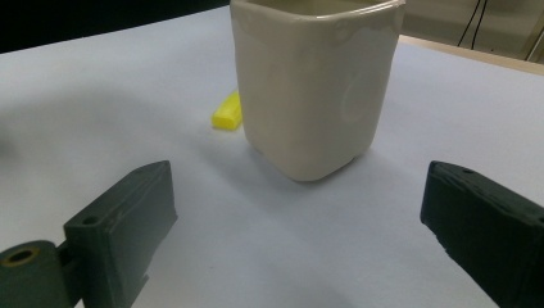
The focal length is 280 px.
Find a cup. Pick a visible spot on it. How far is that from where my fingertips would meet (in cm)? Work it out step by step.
Where the fingertips would meet: at (293, 170), depth ≈ 11.2 cm
Cup: at (314, 82), depth ≈ 13.8 cm
Forward = object depth - fingertip depth = 13.8 - 11.2 = 2.6 cm
Right of the fingertips ≈ 1.3 cm
Down from the fingertips ≈ -4.2 cm
Distance = sqrt(forward^2 + right^2 + down^2) = sqrt(2.6^2 + 1.3^2 + (-4.2)^2) = 5.1 cm
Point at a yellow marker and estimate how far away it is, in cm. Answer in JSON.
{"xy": [229, 112], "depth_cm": 24.5}
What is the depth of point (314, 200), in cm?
18.0
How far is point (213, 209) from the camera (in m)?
0.178
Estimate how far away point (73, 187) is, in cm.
19.9
